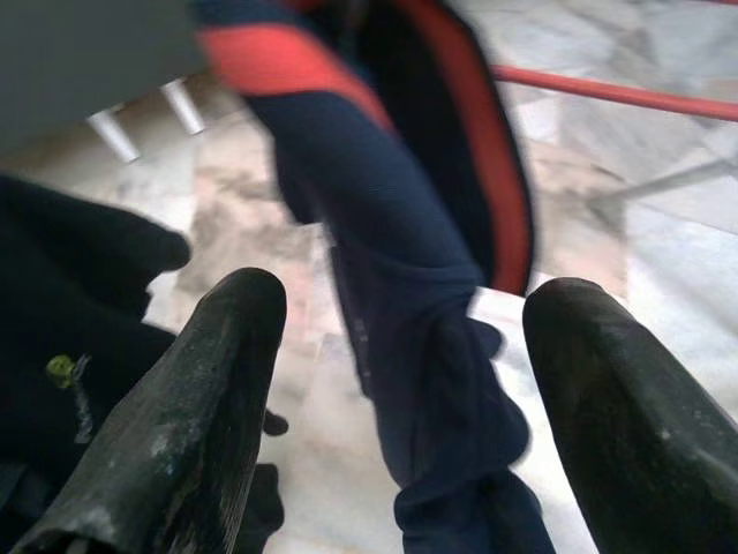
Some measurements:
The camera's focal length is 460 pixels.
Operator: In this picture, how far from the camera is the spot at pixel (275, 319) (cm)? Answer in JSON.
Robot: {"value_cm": 10.0}
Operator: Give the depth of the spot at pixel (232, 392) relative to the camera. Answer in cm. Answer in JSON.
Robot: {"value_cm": 6.4}
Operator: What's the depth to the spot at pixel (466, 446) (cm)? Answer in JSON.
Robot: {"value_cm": 11.3}
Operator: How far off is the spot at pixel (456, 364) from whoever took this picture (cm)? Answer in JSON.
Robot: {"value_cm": 11.5}
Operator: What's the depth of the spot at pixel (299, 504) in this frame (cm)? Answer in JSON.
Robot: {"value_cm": 74.3}
